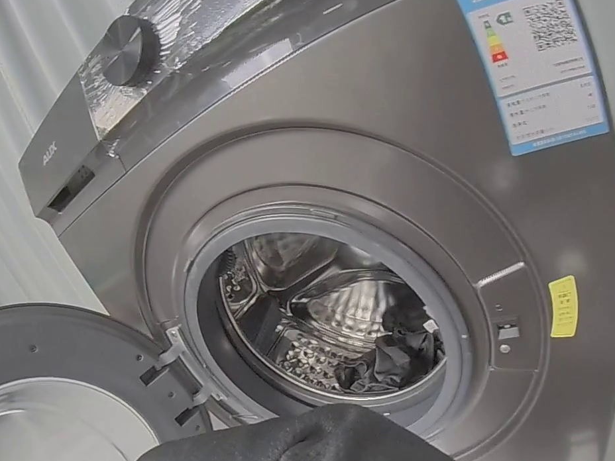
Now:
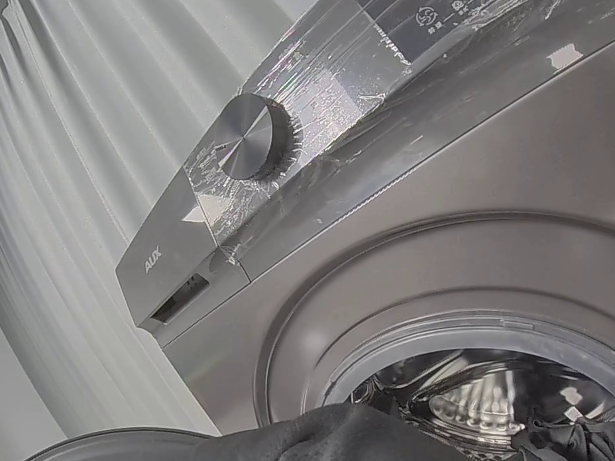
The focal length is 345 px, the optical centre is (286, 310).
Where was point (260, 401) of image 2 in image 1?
[139, 277]
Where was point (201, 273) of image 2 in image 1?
[88, 165]
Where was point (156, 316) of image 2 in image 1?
[52, 205]
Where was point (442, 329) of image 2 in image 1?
[271, 215]
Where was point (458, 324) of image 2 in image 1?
[284, 211]
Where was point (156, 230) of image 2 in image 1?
[53, 127]
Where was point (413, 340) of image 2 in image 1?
[249, 223]
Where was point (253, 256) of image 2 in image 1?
[128, 150]
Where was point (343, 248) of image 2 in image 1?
[194, 145]
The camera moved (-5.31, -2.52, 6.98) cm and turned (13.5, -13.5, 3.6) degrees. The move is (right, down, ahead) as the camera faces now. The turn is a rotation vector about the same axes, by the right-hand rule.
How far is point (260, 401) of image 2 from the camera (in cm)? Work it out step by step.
Match in image 1: (139, 277)
Lens distortion: too large to triangulate
Depth ≈ 36.3 cm
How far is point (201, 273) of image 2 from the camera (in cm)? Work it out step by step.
Match in image 1: (88, 165)
Lens distortion: too large to triangulate
Depth ≈ 30.7 cm
